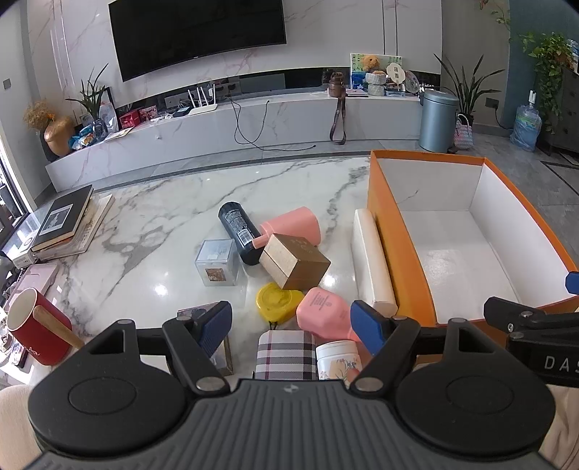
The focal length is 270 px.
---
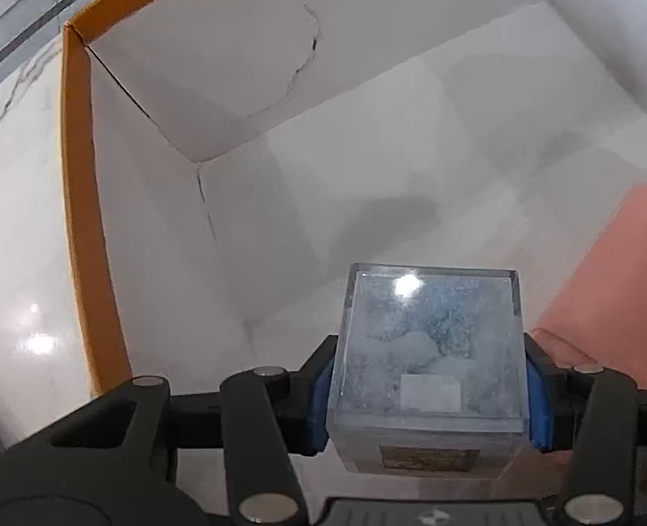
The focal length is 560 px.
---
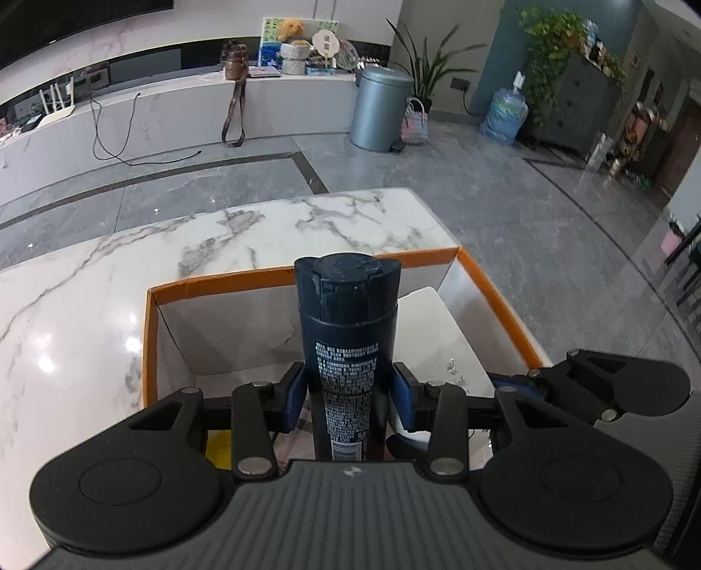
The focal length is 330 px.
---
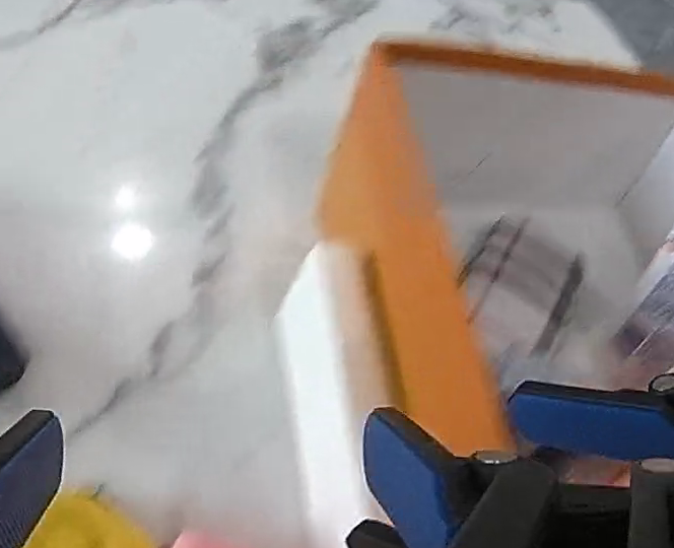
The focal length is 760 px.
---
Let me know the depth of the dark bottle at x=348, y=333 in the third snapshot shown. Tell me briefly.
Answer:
Approximately 11.2 cm.
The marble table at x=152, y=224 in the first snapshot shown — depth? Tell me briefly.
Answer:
Somewhere near 47.9 cm.
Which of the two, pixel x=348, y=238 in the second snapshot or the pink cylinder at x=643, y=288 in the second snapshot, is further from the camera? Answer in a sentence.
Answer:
Pixel x=348, y=238 in the second snapshot lies farther out.
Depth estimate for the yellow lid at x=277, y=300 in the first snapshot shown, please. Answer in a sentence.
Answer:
The yellow lid at x=277, y=300 in the first snapshot shown sits about 30.5 cm away.
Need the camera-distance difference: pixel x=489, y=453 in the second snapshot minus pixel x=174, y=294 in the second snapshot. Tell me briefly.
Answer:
Looks like -6.6 cm.
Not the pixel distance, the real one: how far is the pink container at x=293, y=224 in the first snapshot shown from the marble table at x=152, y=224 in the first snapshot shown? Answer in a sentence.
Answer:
It comes to 30.0 cm.
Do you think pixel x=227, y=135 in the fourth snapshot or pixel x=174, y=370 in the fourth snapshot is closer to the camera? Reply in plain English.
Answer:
Pixel x=174, y=370 in the fourth snapshot, by the look of it.
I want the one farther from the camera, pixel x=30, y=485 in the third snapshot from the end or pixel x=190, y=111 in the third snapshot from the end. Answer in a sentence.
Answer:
It would be pixel x=190, y=111 in the third snapshot from the end.
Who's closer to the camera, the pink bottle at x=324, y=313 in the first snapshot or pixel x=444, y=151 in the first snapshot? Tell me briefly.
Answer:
the pink bottle at x=324, y=313 in the first snapshot
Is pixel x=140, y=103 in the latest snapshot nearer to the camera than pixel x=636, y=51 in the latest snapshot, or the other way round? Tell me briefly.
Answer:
Should be pixel x=140, y=103 in the latest snapshot.
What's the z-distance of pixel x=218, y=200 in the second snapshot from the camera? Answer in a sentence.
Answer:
It's 26.4 cm away.
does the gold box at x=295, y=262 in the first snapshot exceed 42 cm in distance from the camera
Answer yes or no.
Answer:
No.
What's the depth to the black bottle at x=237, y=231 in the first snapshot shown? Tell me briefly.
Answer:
About 38.9 cm.
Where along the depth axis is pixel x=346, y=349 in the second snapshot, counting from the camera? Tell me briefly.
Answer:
Depth: 12.3 cm.
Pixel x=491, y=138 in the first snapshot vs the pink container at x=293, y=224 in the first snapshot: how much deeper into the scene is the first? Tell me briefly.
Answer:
Around 139.6 cm, I think.
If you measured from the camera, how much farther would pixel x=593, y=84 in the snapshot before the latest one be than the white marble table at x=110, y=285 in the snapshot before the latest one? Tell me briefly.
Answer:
144.0 cm more distance.
